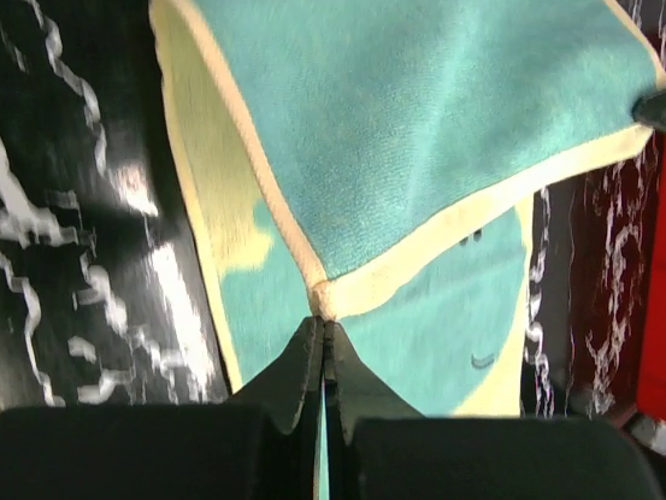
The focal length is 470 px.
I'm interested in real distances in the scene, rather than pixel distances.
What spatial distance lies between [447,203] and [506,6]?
13.9cm

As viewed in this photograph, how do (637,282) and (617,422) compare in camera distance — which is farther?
(617,422)

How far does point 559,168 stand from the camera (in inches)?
8.74

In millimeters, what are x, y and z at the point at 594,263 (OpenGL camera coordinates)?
(240, -12, -429)

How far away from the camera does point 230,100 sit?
15.9 cm

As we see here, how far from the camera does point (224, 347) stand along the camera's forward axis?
0.761 ft

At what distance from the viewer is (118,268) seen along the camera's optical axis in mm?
196

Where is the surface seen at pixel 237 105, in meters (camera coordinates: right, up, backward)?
(-0.032, 0.048, -0.159)

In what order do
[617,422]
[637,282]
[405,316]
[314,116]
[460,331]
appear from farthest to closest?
1. [617,422]
2. [637,282]
3. [460,331]
4. [405,316]
5. [314,116]

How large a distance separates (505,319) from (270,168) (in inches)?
10.67

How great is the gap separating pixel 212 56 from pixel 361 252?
0.09 meters

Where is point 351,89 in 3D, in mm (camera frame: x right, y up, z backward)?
(7, 61, -183)

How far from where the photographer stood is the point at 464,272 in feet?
1.05

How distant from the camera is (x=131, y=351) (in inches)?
8.15

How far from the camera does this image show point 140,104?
0.616 ft

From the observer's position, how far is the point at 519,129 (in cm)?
20.9

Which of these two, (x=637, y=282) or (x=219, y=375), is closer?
(x=219, y=375)

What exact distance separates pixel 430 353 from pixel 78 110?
0.818 ft

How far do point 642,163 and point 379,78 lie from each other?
365mm

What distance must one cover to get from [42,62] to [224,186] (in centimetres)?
8.1

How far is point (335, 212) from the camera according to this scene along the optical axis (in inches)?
5.99

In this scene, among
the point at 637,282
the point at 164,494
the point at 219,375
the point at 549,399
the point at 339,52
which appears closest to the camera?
the point at 164,494

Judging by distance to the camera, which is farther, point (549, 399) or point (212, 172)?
point (549, 399)
